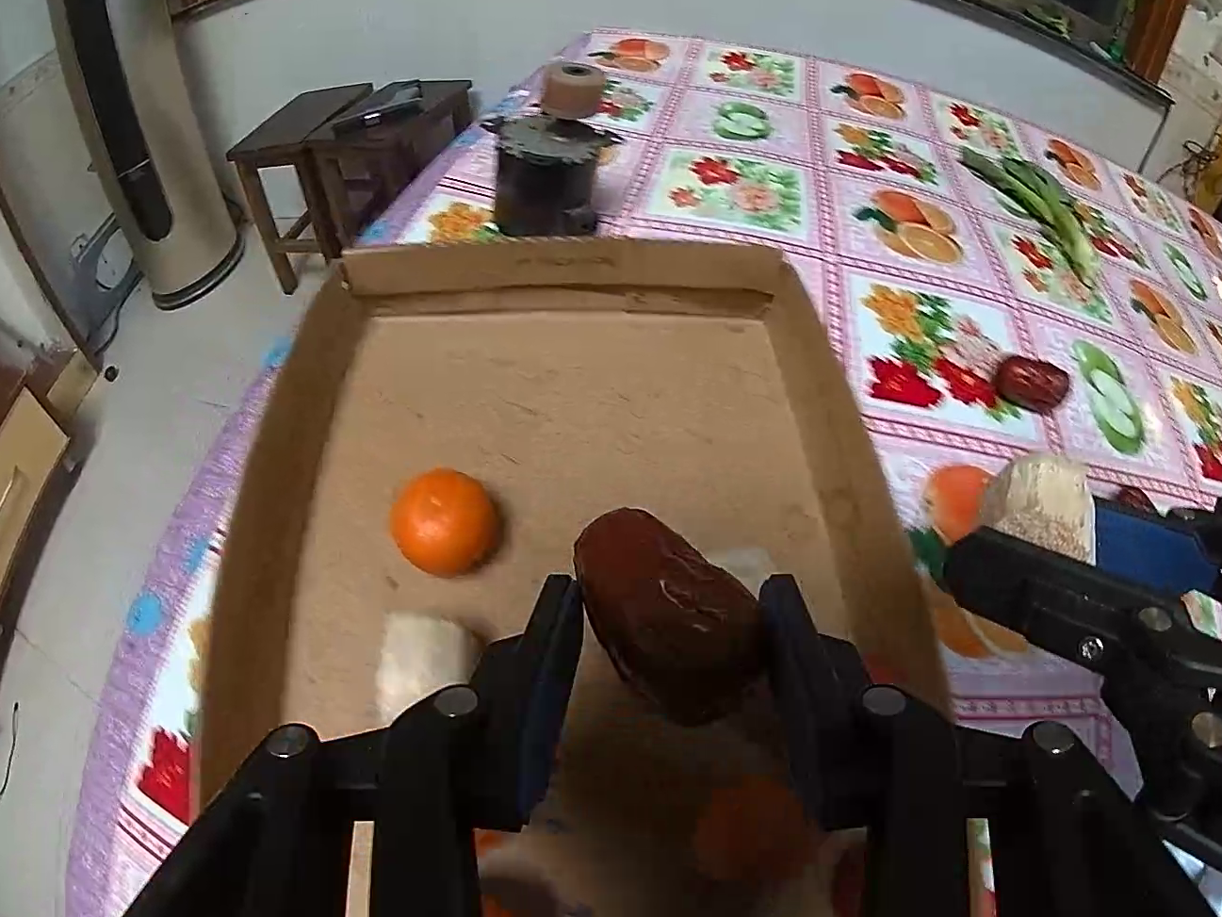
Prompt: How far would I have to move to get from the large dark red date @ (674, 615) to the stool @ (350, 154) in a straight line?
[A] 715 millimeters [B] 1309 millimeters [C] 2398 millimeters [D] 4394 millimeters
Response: B

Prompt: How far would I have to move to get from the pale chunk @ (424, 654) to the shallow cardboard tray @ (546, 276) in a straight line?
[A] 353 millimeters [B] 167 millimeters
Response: B

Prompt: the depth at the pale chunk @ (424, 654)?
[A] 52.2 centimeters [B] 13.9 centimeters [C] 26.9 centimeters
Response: B

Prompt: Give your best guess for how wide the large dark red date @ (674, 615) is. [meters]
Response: 0.028 meters.

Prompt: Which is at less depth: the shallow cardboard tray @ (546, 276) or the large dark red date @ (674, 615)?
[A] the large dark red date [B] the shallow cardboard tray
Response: A

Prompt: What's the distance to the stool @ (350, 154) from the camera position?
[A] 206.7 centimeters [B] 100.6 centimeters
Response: B

